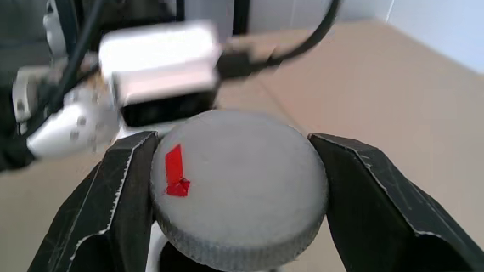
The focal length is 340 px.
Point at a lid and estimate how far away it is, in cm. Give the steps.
Location: (238, 189)
Opposite edges: (151, 191), (328, 191)
Size in pixels = 328 - 151 = 177 px
Real size ≈ 4.5 cm
Distance from the camera = focal length × real size / size in pixels = 340 × 4.5 / 177 = 8.6 cm
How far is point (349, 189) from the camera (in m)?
0.08
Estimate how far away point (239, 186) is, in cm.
8.4
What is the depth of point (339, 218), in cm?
8.3
